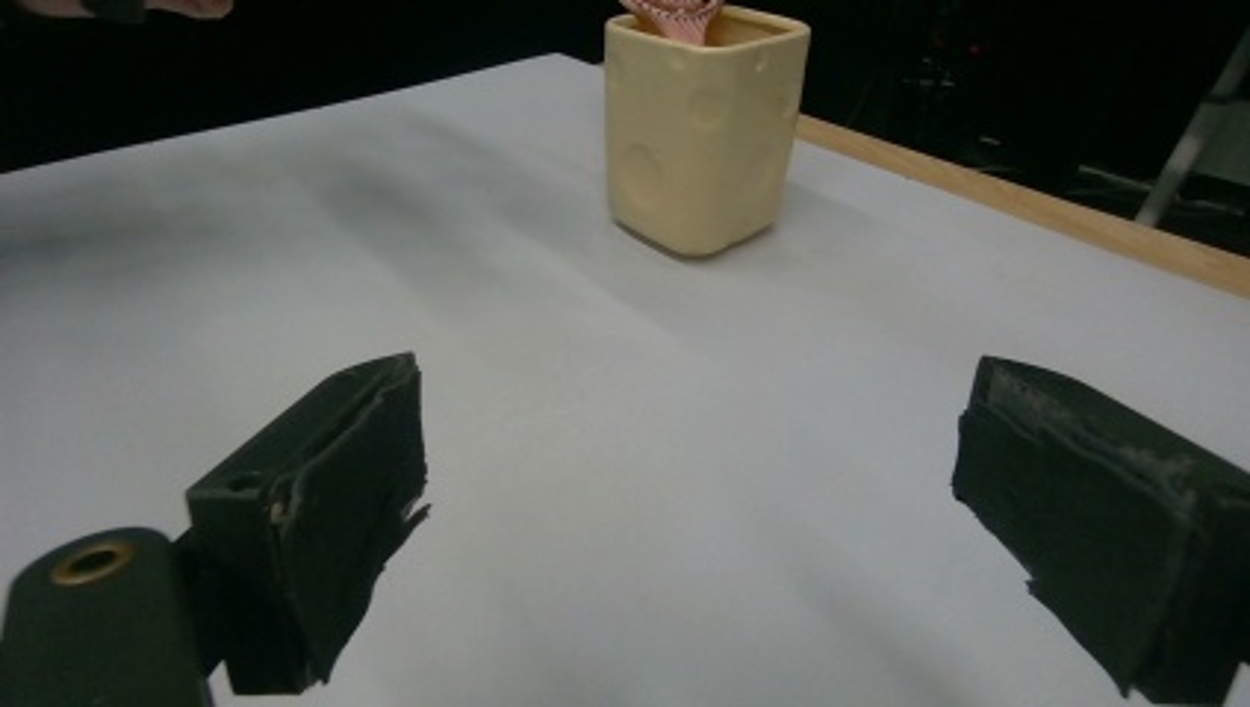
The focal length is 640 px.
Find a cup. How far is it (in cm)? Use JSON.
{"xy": [706, 125], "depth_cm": 29.6}
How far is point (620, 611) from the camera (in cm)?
19.3
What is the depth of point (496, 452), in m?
0.242
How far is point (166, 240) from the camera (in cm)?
36.6
